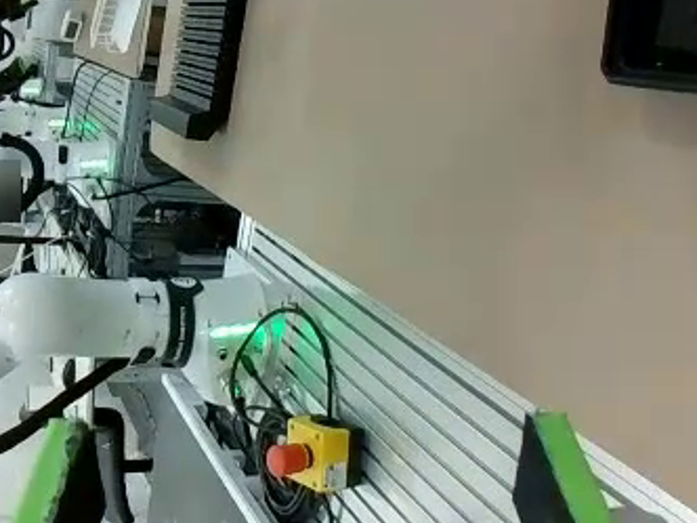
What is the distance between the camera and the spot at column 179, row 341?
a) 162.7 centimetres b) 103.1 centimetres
b
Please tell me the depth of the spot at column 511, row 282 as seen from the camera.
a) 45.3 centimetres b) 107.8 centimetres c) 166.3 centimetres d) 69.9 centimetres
a
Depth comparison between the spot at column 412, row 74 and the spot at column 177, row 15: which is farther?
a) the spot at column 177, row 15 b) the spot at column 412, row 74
a
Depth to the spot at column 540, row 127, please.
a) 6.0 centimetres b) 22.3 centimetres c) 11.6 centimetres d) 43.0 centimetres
d
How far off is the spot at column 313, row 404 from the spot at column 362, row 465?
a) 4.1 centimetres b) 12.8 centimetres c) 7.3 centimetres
b
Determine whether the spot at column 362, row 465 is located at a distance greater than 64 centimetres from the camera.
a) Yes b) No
a
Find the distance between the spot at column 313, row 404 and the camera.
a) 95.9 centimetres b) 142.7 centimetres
a
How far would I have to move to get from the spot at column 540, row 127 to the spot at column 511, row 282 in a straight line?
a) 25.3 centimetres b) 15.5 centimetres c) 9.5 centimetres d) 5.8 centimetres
c
